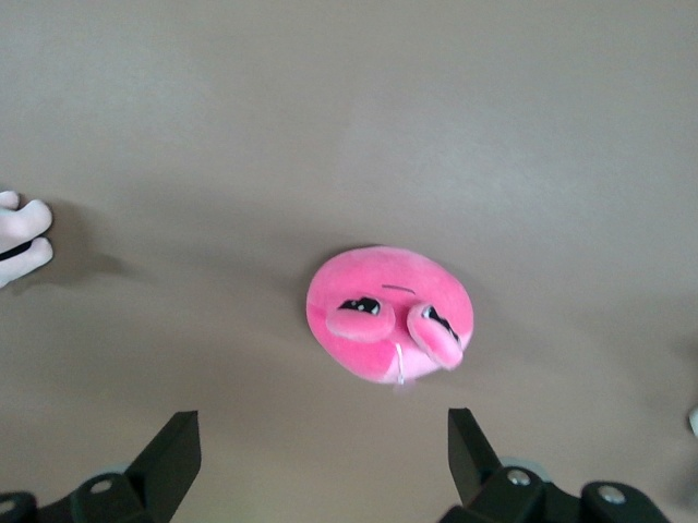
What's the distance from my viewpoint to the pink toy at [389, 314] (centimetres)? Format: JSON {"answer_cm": 37.9}
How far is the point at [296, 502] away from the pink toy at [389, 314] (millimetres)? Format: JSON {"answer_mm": 408}
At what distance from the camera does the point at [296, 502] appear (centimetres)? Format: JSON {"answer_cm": 61.9}
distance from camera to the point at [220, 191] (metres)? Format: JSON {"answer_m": 0.557}
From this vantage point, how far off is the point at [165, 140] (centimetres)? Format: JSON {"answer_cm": 55.4}
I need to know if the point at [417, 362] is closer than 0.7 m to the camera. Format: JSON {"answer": true}
